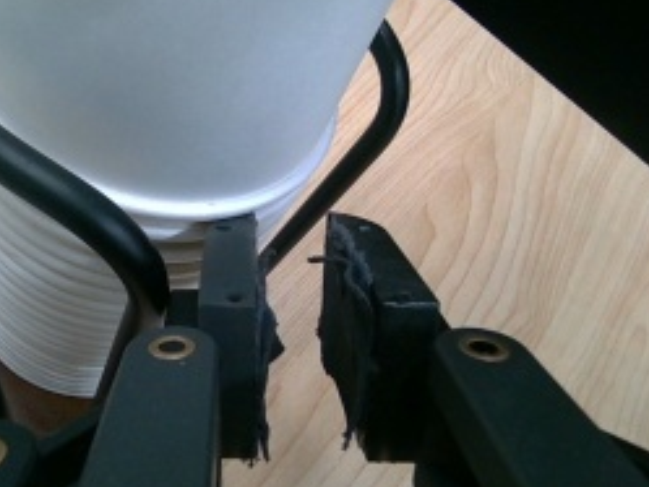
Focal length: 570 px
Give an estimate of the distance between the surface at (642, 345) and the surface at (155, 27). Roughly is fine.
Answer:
33 cm
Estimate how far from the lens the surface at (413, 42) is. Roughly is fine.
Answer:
39 cm
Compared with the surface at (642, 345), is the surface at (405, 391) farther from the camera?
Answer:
Nope
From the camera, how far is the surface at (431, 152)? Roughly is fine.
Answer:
33 cm
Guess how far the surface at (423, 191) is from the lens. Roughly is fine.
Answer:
31 cm
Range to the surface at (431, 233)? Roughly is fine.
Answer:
30 cm
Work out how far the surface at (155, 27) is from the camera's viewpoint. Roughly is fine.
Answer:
7 cm
